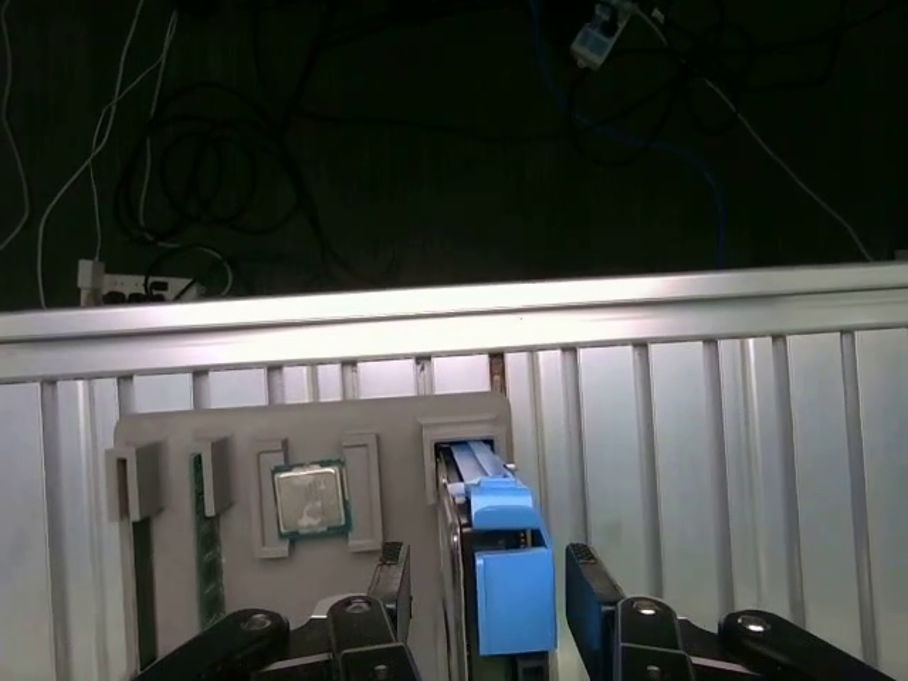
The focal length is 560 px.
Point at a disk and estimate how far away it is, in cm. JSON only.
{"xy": [500, 568], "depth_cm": 14.4}
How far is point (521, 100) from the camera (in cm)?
113.9
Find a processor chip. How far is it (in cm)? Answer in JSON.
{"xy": [308, 500], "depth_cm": 27.8}
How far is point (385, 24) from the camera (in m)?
1.12
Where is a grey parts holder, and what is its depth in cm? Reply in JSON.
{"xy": [170, 441], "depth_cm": 28.7}
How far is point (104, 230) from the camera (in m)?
1.11
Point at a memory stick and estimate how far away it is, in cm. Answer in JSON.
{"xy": [209, 546], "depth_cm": 27.3}
